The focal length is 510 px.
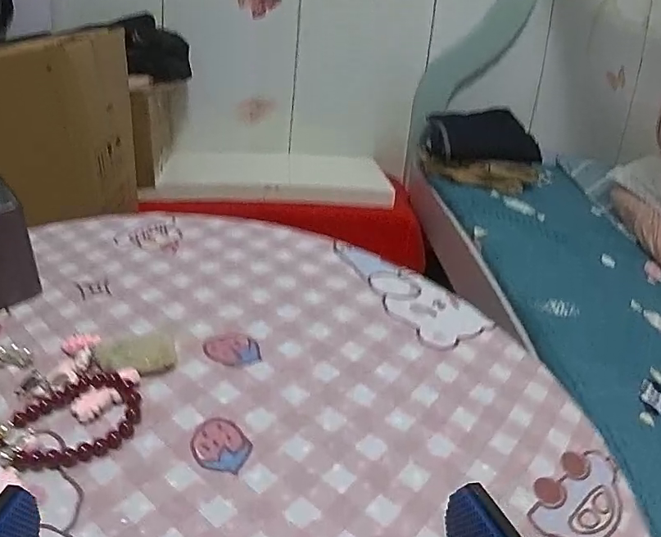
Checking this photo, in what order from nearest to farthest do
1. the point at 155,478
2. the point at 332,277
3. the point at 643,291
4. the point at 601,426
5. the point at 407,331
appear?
the point at 155,478, the point at 407,331, the point at 332,277, the point at 601,426, the point at 643,291

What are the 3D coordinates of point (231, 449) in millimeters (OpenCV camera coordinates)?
(-43, 80, 212)

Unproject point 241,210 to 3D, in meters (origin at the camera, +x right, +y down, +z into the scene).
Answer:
(-0.226, -0.151, 1.291)

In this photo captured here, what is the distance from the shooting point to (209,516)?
0.593 feet

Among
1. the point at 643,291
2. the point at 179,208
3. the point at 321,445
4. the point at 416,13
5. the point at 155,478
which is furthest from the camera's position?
the point at 416,13

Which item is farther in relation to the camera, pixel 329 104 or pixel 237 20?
pixel 329 104

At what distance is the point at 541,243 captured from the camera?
1.140 m

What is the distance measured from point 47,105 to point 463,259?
3.042ft

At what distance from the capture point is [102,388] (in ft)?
0.738

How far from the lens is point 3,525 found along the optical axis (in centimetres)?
7.3

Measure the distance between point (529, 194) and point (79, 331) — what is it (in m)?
1.373

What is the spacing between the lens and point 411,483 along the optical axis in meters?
0.207

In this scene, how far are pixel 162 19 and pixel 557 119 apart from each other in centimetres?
130.8

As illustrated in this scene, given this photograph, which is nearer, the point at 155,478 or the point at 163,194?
the point at 155,478

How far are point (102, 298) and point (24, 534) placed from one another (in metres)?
0.236

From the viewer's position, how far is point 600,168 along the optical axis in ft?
5.135

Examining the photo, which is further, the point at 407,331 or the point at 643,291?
the point at 643,291

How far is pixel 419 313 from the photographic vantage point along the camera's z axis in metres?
0.320

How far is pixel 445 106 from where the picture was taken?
5.024 feet

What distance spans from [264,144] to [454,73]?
25.45 inches

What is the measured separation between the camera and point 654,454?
604mm

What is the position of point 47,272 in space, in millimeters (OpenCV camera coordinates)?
(-200, -3, 322)

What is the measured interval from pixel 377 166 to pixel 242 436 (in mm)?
1401
